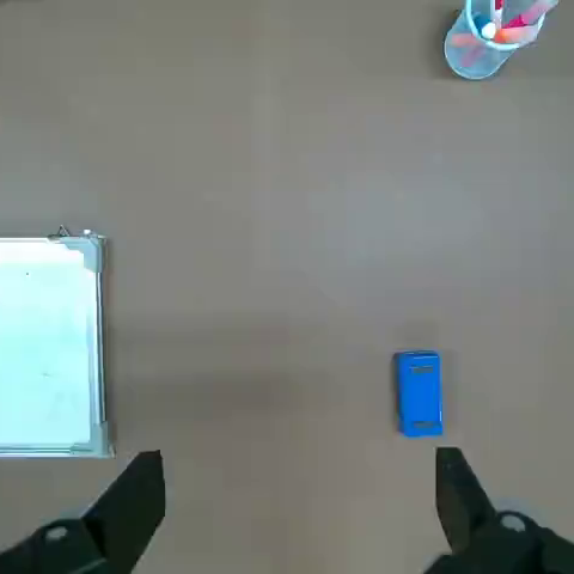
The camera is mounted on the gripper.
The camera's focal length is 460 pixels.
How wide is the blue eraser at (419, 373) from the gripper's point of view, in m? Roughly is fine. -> 0.06 m
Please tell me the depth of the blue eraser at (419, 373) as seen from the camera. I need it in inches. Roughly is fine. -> 24 in
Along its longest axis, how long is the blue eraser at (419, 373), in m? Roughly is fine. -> 0.11 m
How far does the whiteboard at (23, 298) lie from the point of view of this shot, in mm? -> 610 mm
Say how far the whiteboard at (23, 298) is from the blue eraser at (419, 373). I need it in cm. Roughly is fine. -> 53 cm
